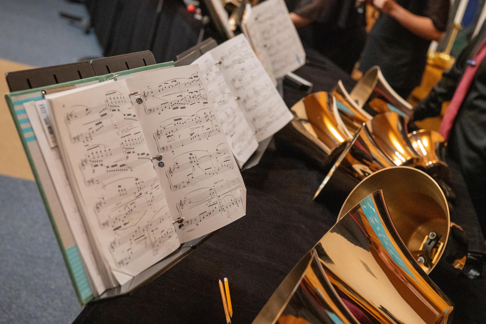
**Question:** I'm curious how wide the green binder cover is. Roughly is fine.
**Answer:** 273 mm

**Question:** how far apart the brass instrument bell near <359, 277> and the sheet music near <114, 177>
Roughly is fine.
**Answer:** 376 mm

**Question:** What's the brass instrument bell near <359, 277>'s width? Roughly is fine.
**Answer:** 224 mm

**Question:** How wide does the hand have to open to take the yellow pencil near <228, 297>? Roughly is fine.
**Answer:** 8 mm

